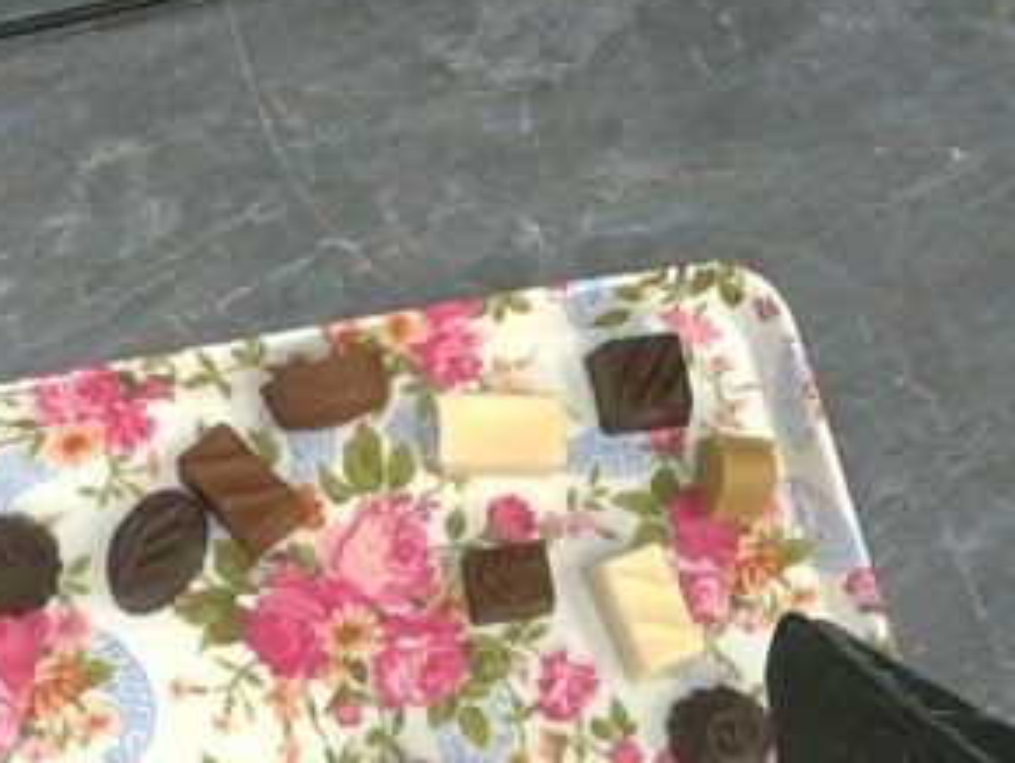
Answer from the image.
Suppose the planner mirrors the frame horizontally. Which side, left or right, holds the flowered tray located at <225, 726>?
Right

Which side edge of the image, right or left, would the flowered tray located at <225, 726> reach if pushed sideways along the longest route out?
Right

